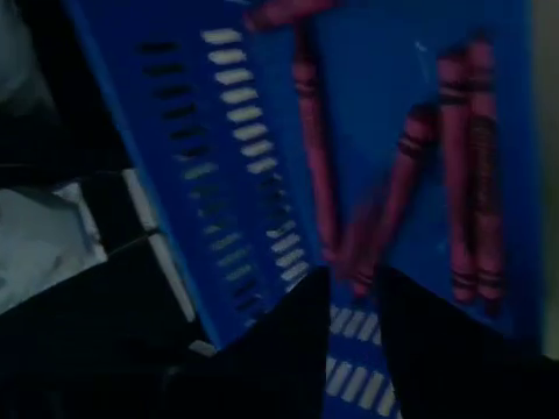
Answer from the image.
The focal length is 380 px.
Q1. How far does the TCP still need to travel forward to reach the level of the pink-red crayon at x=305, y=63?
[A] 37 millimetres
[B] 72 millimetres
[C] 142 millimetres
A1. A

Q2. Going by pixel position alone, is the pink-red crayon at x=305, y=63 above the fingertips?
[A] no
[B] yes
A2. B

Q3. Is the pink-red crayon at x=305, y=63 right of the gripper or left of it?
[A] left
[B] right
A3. A

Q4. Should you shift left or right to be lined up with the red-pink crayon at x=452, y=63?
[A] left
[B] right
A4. B

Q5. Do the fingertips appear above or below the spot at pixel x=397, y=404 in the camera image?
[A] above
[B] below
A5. A

